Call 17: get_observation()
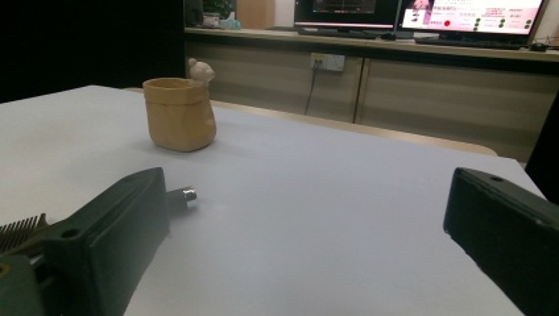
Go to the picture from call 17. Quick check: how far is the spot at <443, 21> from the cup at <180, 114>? 165.4 cm
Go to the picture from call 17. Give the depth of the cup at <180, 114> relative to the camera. 32.8 cm
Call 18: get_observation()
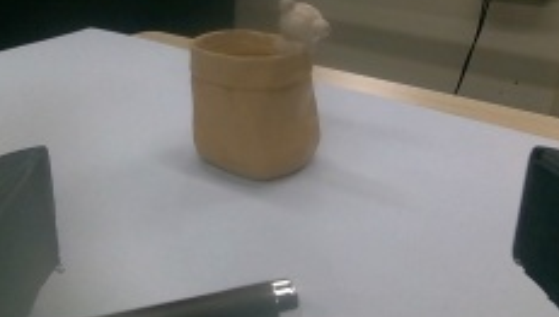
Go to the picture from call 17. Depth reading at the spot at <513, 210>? 6.6 cm
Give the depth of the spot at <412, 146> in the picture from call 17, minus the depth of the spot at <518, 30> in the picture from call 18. -100.8 cm
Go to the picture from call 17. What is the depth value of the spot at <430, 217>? 25.1 cm
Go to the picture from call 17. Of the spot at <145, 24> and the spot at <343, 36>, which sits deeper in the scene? The spot at <343, 36>
